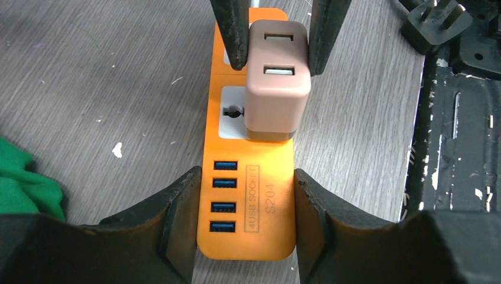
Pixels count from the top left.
Whether the green cloth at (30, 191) is to the gripper's right. Answer yes or no. Answer: no
How far apart are the jaw tips and the orange power strip? A rough figure will do. Answer: Right now, the orange power strip is 3 centimeters from the gripper tips.
The green cloth — depth? A rough figure will do. Answer: The green cloth is at a depth of 14 centimeters.
